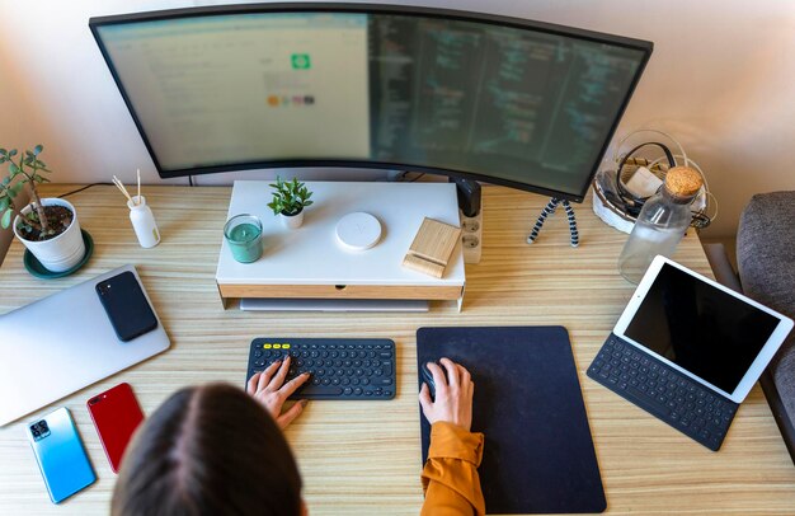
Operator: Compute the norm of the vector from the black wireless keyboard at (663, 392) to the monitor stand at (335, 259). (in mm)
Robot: 628 mm
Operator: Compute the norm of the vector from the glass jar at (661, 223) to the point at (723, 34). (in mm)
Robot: 372 mm
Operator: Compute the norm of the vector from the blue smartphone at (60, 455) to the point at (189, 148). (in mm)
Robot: 572 mm
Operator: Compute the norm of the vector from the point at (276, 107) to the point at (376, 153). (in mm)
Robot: 203 mm
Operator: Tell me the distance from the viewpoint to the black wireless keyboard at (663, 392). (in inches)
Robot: 56 in
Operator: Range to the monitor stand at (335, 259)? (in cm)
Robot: 148 cm
